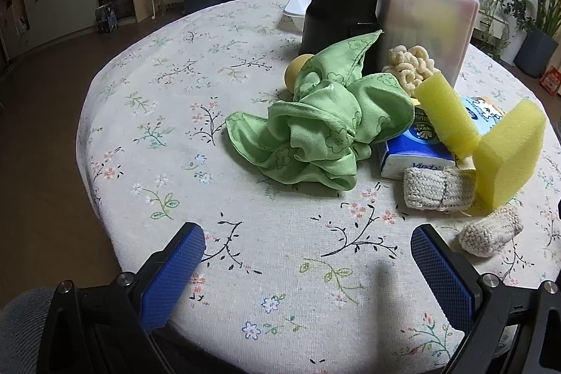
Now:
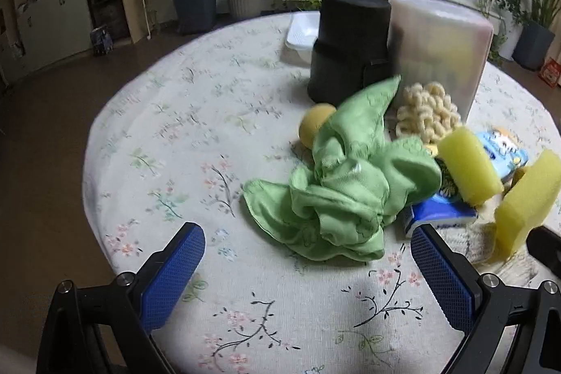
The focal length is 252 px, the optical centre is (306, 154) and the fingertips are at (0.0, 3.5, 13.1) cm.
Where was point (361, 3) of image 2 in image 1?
out of view
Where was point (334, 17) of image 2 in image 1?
out of view
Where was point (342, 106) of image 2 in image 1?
[324, 49]
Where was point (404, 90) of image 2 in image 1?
[389, 52]
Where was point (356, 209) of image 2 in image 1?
[325, 118]
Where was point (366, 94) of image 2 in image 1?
[347, 41]
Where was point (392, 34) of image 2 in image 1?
[381, 2]
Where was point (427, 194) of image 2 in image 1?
[402, 128]
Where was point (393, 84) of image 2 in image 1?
[374, 35]
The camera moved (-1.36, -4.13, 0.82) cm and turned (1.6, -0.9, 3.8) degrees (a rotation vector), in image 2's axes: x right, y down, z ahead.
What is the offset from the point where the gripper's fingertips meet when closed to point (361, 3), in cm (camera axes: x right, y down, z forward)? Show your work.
In image 1: out of view, so can't triangulate
Depth ≈ 18.8 cm
Right of the camera ≈ 4.8 cm
Down from the camera ≈ -13.2 cm
From the fingertips = (right, down, depth) − fingertips = (4.8, -13.2, 18.8) − (0.0, 3.5, 13.1) = (4.8, -16.7, 5.7) cm
Between the fingers? no
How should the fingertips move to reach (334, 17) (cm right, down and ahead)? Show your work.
In image 1: out of view, so can't triangulate
Depth ≈ 20.2 cm
Right of the camera ≈ 2.5 cm
Down from the camera ≈ -12.4 cm
From the fingertips = (right, down, depth) − fingertips = (2.5, -12.4, 20.2) − (0.0, 3.5, 13.1) = (2.5, -15.9, 7.1) cm
Between the fingers? no
